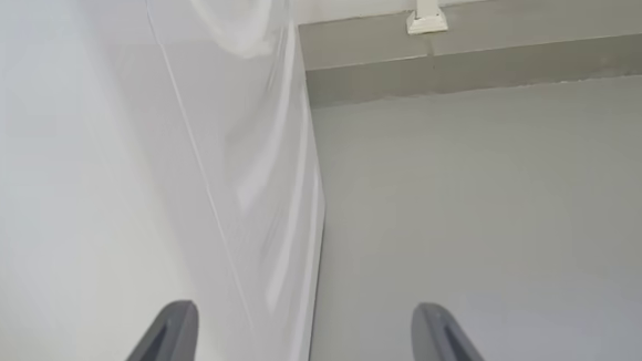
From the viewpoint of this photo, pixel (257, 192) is 40.6 centimeters away.
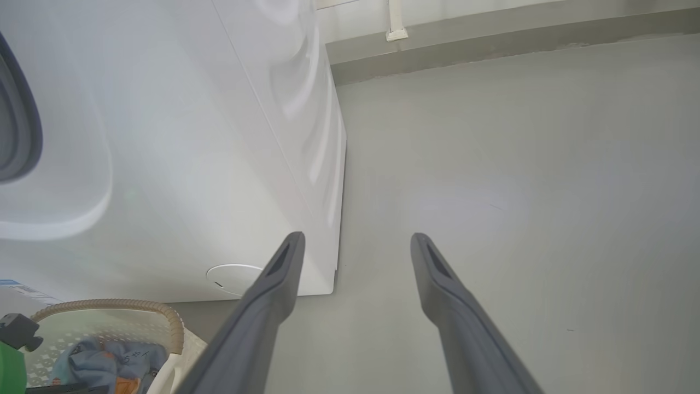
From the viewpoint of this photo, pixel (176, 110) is 17.7 centimeters away.
